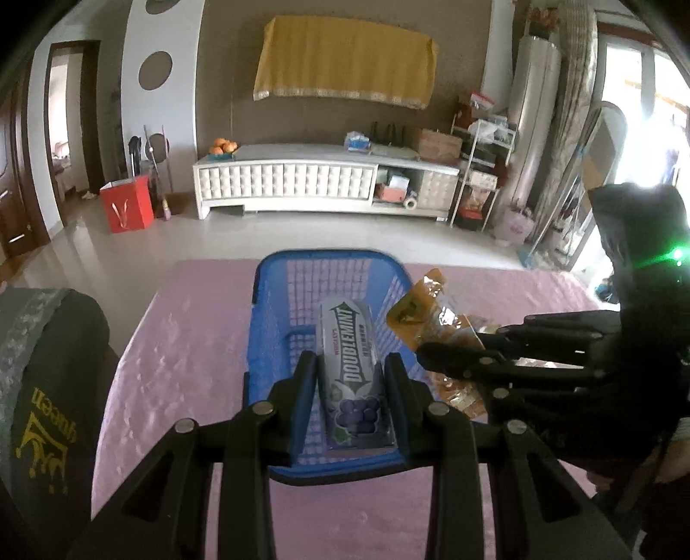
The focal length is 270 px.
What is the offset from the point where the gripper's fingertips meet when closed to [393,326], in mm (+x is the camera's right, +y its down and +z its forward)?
(28, -11, 30)

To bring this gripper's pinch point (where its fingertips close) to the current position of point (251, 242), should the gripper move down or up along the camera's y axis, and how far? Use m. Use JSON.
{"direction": "up", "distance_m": 0.282}

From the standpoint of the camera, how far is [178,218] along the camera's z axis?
149.4cm

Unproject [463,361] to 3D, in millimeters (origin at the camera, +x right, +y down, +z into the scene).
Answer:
(60, 38, 124)

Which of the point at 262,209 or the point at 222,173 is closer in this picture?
the point at 222,173

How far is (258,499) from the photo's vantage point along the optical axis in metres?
0.041

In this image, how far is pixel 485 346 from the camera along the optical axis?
0.134m

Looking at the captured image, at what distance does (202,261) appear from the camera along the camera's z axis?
49.3 cm

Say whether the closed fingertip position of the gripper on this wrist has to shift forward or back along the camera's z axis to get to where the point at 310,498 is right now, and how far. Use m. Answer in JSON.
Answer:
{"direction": "forward", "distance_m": 0.083}

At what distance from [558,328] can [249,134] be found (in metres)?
1.936

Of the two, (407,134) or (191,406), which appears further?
(407,134)

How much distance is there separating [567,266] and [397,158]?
1.526 m

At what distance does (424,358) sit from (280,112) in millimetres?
1837

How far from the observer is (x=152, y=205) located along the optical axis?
144.6cm

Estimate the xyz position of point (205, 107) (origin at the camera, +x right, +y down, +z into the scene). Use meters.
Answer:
(-0.984, -1.242, 1.303)

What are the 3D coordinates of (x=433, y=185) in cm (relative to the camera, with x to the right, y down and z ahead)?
(56.5, -68.8, 160.4)

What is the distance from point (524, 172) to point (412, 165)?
89.5 cm

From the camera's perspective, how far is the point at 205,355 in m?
0.335

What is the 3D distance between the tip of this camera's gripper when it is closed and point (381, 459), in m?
0.087

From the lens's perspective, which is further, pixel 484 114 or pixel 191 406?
pixel 484 114

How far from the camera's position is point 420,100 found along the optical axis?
141.2 cm

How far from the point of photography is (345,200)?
5.255 ft

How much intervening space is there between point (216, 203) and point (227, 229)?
0.219 meters

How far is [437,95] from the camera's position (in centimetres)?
143.0

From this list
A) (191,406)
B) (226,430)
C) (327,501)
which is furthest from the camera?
(191,406)

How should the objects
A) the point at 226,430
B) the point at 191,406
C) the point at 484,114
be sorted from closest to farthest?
the point at 226,430 < the point at 191,406 < the point at 484,114

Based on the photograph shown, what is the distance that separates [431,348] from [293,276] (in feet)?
0.771
